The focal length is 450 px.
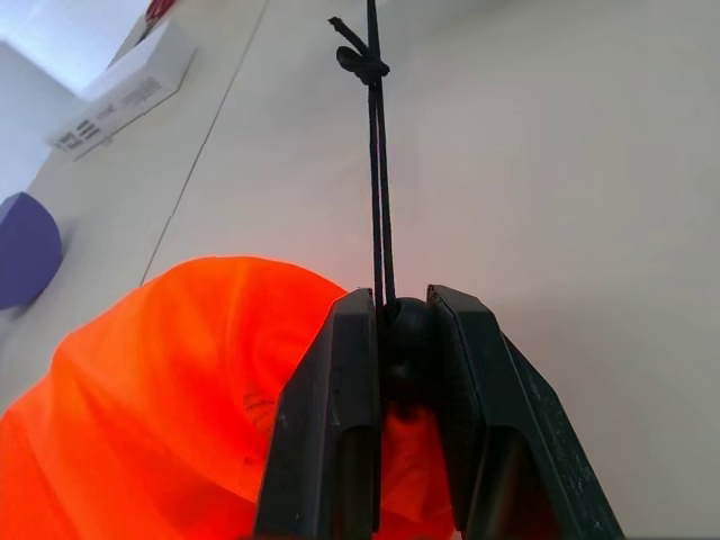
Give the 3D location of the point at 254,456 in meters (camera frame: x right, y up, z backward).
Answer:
(-0.022, -0.039, -0.094)

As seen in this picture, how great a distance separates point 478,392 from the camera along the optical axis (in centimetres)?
6.4

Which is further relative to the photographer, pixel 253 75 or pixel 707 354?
pixel 253 75

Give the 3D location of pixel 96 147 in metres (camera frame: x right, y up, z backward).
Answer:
(-0.281, 0.132, -0.467)

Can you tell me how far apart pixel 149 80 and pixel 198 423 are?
1.275ft

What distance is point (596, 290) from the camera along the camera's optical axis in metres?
0.116

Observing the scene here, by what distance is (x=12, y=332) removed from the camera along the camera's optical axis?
34.3 cm

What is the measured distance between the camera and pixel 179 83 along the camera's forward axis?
414 mm

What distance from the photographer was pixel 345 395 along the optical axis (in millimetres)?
64

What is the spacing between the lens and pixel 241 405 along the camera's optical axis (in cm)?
9.8

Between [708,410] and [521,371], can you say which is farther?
[708,410]

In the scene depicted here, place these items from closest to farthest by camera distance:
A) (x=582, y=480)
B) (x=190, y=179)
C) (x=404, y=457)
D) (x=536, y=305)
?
(x=582, y=480)
(x=404, y=457)
(x=536, y=305)
(x=190, y=179)

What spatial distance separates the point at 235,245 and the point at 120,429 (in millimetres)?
131

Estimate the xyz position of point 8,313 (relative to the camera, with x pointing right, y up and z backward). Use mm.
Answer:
(-296, -35, -368)

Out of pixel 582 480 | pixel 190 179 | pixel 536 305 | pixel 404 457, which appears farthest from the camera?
pixel 190 179

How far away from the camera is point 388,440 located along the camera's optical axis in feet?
0.266

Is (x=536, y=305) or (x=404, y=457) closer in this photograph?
(x=404, y=457)

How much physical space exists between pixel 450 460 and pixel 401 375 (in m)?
0.017

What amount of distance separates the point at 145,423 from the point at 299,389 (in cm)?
5.5

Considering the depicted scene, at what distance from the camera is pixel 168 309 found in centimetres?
10.3

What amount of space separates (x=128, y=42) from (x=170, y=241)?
55.5 cm

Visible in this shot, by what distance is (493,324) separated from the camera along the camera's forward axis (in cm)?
7.5
